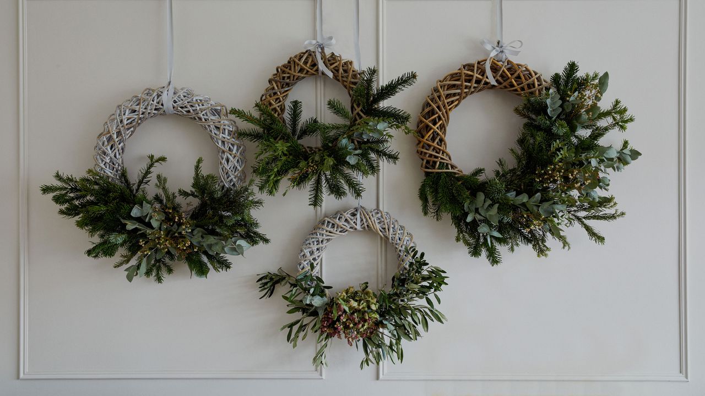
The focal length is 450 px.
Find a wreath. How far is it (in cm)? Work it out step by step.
Position in the image: (538, 158)
Endpoints: (419, 198), (633, 120)
Size in pixels = sqrt((633 - 419)^2 + (198 - 120)^2) = 228 px
Actual size ≈ 49.8 cm
Distance = focal length * actual size / size in pixels = 450 * 49.8 / 228 = 98.3 cm
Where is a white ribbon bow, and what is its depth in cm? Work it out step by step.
Position in the image: (499, 54)
Endpoints: (485, 74), (514, 40)
Size in pixels = sqrt((514 - 485)^2 + (74 - 40)^2) = 45 px
Actual size ≈ 10.1 cm
Distance = focal length * actual size / size in pixels = 450 * 10.1 / 45 = 101.0 cm
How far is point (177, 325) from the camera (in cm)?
108.1
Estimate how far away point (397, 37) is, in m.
1.073
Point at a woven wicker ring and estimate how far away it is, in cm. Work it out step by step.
Position in the image: (181, 108)
Endpoints: (103, 126), (236, 135)
Size in pixels = sqrt((236 - 103)^2 + (135 - 126)^2) = 133 px
Actual size ≈ 29.3 cm
Distance = focal length * actual size / size in pixels = 450 * 29.3 / 133 = 99.1 cm
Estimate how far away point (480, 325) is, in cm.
108.2
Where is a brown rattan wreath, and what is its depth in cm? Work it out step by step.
Position in the image: (454, 97)
Endpoints: (416, 145), (520, 63)
Size in pixels = sqrt((520 - 416)^2 + (145 - 63)^2) = 132 px
Actual size ≈ 29.5 cm
Distance = focal length * actual size / size in pixels = 450 * 29.5 / 132 = 100.6 cm
